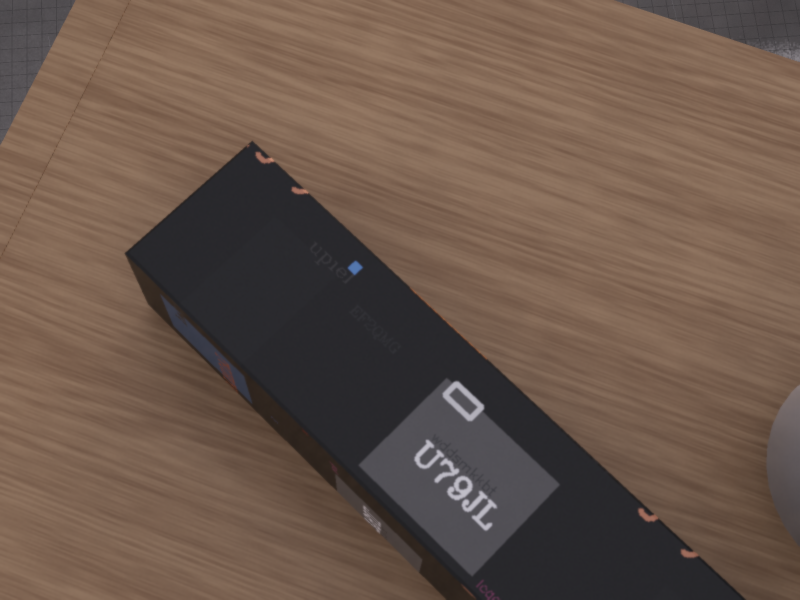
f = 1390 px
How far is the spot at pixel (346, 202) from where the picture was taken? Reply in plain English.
From the lens, the spot at pixel (346, 202) is about 398 mm away.
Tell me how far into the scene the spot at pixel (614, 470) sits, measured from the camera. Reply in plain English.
The picture puts the spot at pixel (614, 470) at a depth of 374 mm.
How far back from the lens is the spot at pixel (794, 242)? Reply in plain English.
The distance from the camera to the spot at pixel (794, 242) is 397 mm.
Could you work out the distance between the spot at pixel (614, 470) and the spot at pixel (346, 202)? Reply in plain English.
The actual distance between the spot at pixel (614, 470) and the spot at pixel (346, 202) is close to 107 mm.
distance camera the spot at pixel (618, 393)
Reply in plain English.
Along the camera's viewing axis, the spot at pixel (618, 393) is 381 mm out.
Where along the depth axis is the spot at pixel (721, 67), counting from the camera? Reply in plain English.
The spot at pixel (721, 67) has a depth from the camera of 415 mm.
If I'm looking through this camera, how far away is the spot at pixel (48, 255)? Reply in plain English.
The scene depth at the spot at pixel (48, 255) is 391 mm.
